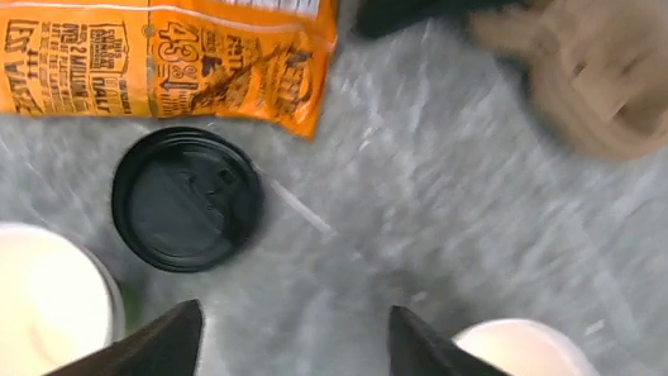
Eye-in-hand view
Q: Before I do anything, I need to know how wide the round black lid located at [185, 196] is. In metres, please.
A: Width-wise, the round black lid located at [185, 196] comes in at 0.096 m.
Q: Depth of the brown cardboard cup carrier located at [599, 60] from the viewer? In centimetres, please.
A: Relative to the camera, the brown cardboard cup carrier located at [599, 60] sits at a depth of 37.5 cm.
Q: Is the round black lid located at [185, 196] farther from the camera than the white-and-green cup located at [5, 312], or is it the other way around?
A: Of the round black lid located at [185, 196] and the white-and-green cup located at [5, 312], the one sitting further away is the round black lid.
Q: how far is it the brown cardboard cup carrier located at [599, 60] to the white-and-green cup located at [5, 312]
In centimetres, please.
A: From the brown cardboard cup carrier located at [599, 60] to the white-and-green cup located at [5, 312] it is 42.5 cm.
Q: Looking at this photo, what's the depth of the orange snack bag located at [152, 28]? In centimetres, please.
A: The depth of the orange snack bag located at [152, 28] is 32.0 cm.
